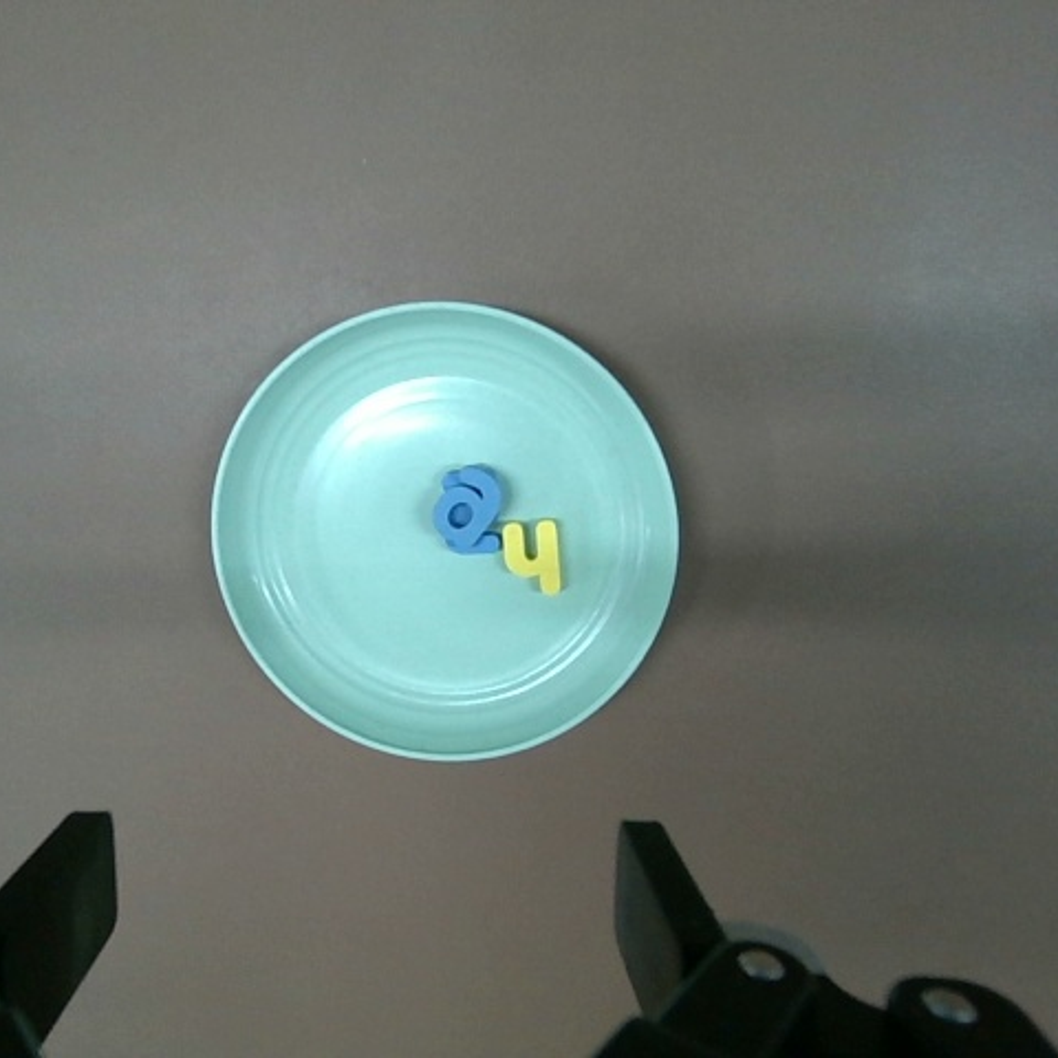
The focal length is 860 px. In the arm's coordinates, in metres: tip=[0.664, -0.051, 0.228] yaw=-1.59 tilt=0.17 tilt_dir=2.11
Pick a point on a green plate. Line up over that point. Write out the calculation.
Green plate: at (437, 655)
Spot straight below the gripper: (473, 586)
Gap right in the picture ≈ -0.017 m
Gap up in the picture ≈ -0.033 m
Picture right, in the arm's axes = (cos(yaw), sin(yaw)) = (cos(-1.59), sin(-1.59)) = (-0.019, -1.000)
Picture up, in the arm's axes = (-sin(yaw), cos(yaw)) = (1.000, -0.019)
Move = gap right × picture right + gap up × picture up = -0.017 × (-0.019, -1.000) + (-0.033) × (1.000, -0.019) = (-0.033, 0.018) m
Goal = tip + move = (0.664, -0.051) + (-0.033, 0.018) = (0.631, -0.033) m
Length of the move = √((-0.033)² + 0.018²) = 0.038 m
Lined up to begin with (within 0.02 m)? 0.038 ≥ 0.02, so no
